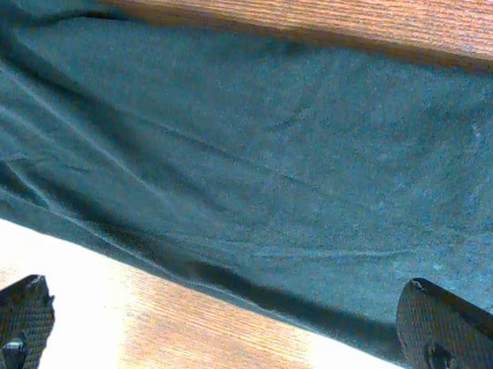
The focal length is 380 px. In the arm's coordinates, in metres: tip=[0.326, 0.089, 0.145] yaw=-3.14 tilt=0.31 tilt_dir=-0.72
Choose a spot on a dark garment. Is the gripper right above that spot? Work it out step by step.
Dark garment: at (291, 172)
Where the gripper would land: (283, 163)
Error right in the picture ≈ 0.005 m
Error up in the picture ≈ -0.006 m
Picture right, in the arm's axes = (cos(yaw), sin(yaw)) = (cos(-3.14), sin(-3.14)) = (-1.000, -0.002)
Picture up, in the arm's axes = (-sin(yaw), cos(yaw)) = (0.002, -1.000)
Move = error right × picture right + error up × picture up = 0.005 × (-1.000, -0.002) + (-0.006) × (0.002, -1.000) = (-0.005, 0.006) m
New position = tip + move = (0.326, 0.089) + (-0.005, 0.006) = (0.321, 0.095) m
Length of the move = √((-0.005)² + 0.006²) = 0.008 m
Lined up (within 0.02 m)? 0.008 < 0.02, so yes
